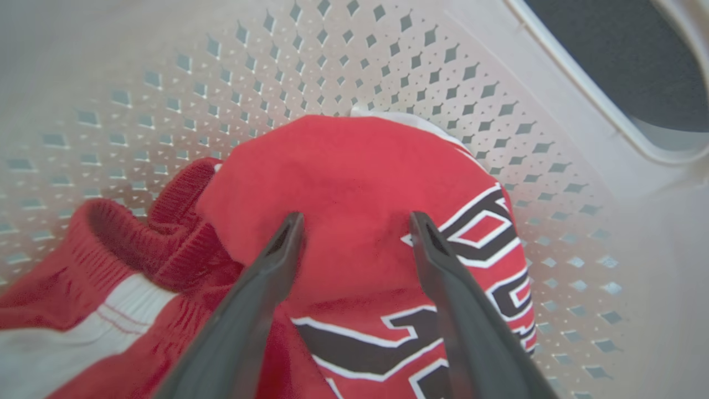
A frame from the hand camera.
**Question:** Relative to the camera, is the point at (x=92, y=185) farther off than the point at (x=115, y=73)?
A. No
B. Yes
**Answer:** B

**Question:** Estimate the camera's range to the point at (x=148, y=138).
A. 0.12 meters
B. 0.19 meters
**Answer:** A

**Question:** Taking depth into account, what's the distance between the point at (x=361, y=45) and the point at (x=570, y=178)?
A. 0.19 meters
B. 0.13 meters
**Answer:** B

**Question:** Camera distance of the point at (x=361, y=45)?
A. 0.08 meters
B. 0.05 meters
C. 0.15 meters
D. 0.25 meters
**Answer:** C

